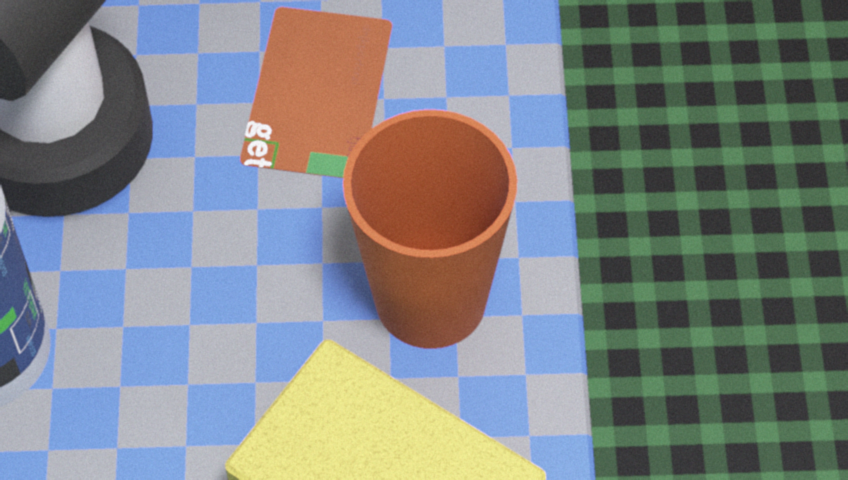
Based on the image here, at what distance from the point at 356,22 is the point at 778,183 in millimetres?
779

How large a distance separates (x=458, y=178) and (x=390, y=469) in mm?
122

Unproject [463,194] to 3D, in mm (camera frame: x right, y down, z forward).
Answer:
(16, -18, 844)

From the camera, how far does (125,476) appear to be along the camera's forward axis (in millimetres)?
836

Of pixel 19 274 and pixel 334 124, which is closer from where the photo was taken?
pixel 19 274

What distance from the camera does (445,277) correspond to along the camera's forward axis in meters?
0.798

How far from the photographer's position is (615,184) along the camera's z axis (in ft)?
5.446

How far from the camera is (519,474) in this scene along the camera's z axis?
0.795 m

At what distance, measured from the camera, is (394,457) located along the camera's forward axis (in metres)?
0.799

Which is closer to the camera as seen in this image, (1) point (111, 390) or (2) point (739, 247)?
(1) point (111, 390)

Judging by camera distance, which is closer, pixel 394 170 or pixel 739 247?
pixel 394 170

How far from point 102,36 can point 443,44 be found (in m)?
0.152

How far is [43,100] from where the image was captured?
84.9 cm

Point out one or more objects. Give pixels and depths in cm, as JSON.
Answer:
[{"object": "card", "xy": [315, 91], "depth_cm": 92.8}]

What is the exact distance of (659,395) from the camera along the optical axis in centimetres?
156.6

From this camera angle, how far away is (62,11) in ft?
2.630

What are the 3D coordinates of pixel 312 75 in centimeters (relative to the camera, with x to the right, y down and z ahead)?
(-5.0, -7.3, 93.3)

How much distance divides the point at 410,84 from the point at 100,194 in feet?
0.479
